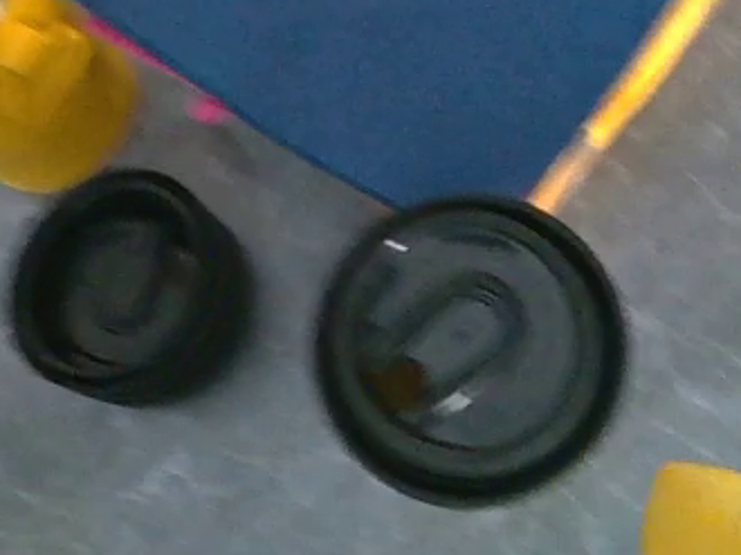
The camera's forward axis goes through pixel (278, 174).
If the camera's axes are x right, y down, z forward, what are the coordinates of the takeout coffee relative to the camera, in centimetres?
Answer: (5.2, 4.8, 23.6)
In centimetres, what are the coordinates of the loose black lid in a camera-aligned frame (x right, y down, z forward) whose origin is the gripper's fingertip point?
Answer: (-5.9, 0.9, 25.8)
